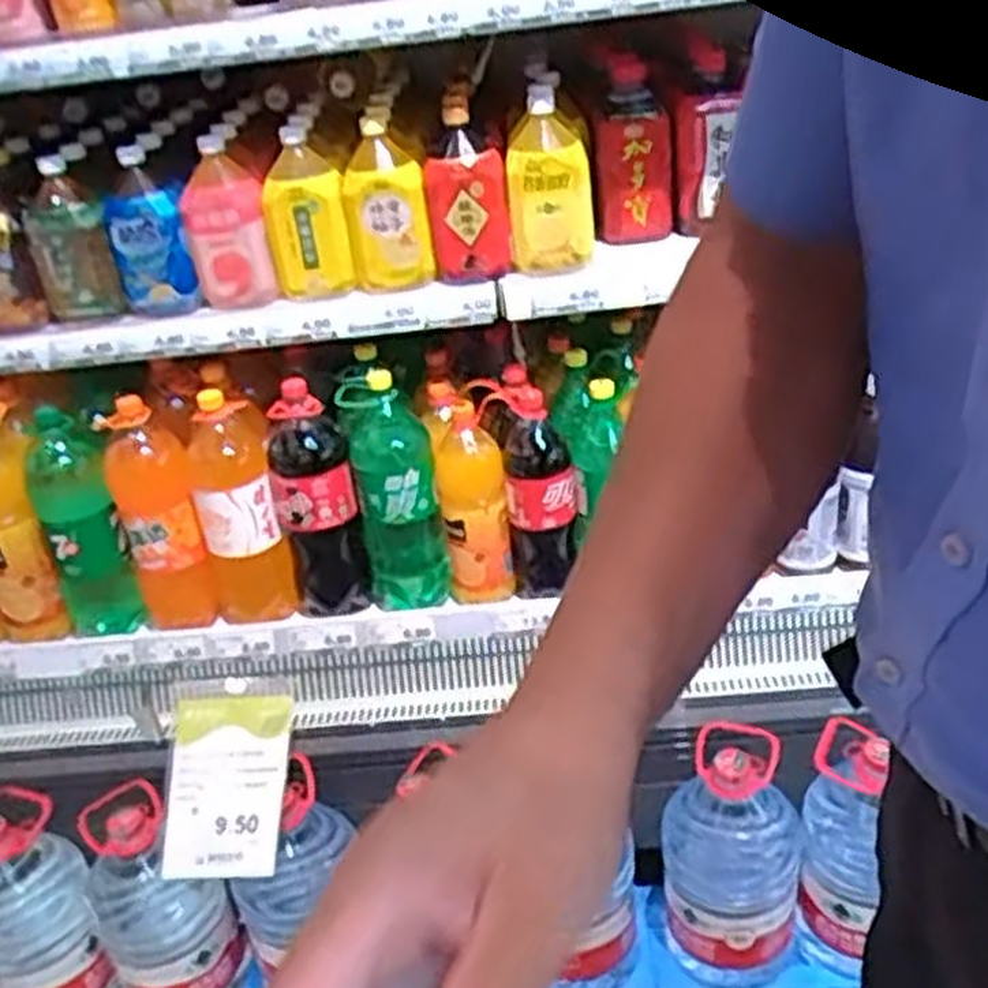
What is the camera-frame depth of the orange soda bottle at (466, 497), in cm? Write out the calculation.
Edges: (460, 390), (491, 602)
Real size parallel to the image plane ≈ 27.2 cm
Size in the image = √((491 - 460)² + (602 - 390)²) = 214 px
Focal length ≈ 1040 px
Depth = focal length × real size / size in the image = 1040 × 27.2 / 214 = 132.2 cm
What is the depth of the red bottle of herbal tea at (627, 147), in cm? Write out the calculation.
Edges: (625, 51), (640, 243)
Real size parallel to the image plane ≈ 23.3 cm
Size in the image = √((640 - 625)² + (243 - 51)²) = 193 px
Depth = focal length × real size / size in the image = 1040 × 23.3 / 193 = 125.6 cm
